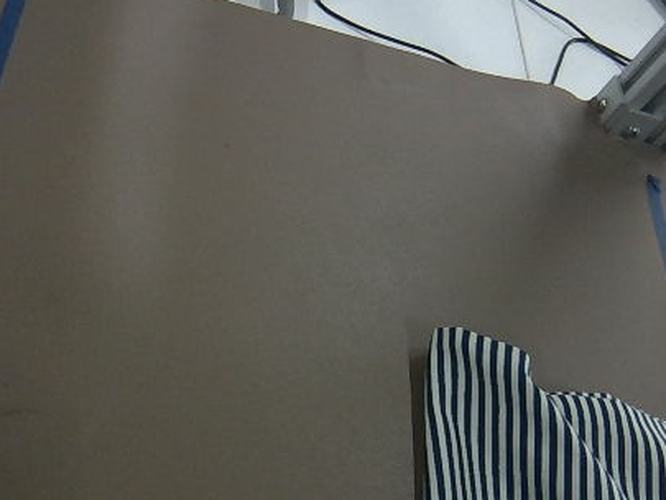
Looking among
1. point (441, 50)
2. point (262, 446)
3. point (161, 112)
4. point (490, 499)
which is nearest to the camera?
point (262, 446)

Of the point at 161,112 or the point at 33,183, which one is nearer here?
the point at 33,183

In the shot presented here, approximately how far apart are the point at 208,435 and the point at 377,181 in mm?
182

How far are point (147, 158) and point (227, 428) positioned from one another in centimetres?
14.6

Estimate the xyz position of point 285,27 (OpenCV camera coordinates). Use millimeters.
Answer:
(-29, -135, 476)

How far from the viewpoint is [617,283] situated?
0.451 metres

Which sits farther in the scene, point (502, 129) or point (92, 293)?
point (502, 129)

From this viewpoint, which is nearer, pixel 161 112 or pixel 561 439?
pixel 561 439

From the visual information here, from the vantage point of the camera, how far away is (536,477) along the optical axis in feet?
1.134

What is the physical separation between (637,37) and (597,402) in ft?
1.877

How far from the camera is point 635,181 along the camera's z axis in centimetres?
50.9

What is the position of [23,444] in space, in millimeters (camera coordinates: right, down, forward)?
(-118, 74, 280)

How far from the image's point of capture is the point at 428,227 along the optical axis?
42.3 centimetres

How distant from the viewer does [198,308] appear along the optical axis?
1.125 ft

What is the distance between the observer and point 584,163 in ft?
1.641

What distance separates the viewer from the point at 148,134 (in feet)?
1.280

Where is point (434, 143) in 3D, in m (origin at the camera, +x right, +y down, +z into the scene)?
(0.060, -0.062, 0.464)

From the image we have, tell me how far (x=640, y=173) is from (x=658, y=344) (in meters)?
0.131

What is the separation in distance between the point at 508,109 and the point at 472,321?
0.171 meters

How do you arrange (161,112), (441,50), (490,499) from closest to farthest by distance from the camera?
(490,499)
(161,112)
(441,50)

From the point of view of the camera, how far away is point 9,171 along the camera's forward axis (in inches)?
13.68

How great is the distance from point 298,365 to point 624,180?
0.274 m

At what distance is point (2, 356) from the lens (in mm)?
297
